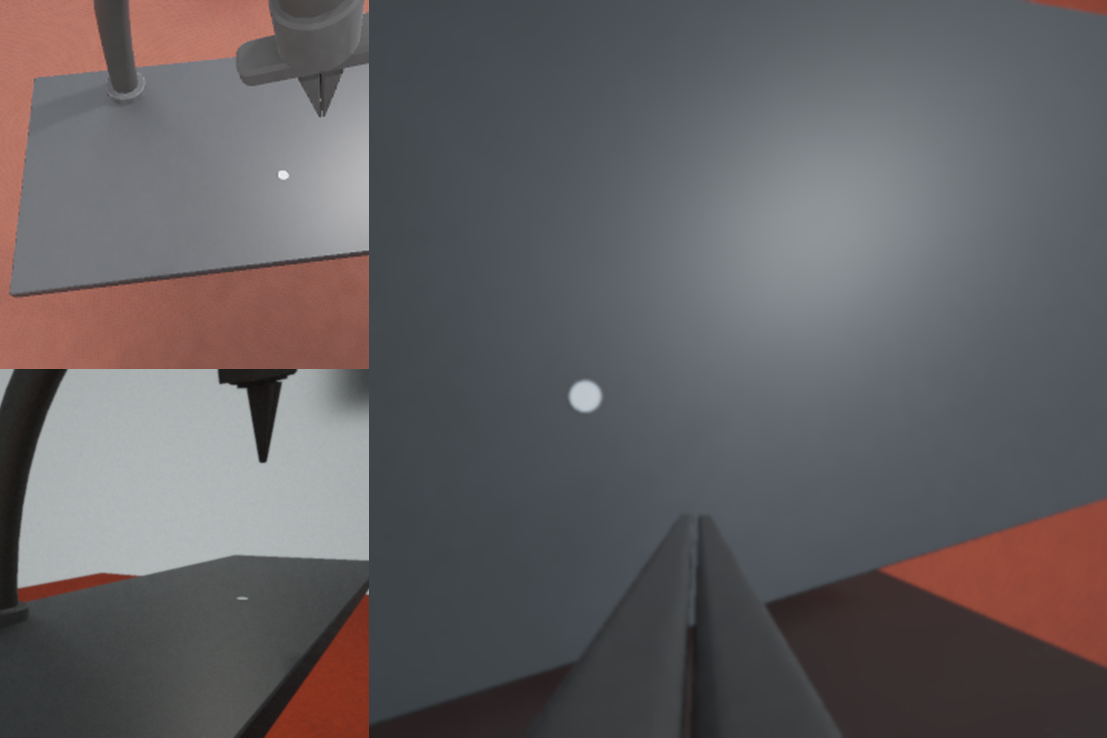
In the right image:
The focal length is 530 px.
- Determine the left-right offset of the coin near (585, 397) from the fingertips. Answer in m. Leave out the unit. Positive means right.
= -0.077
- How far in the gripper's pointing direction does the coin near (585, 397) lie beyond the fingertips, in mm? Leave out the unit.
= 224
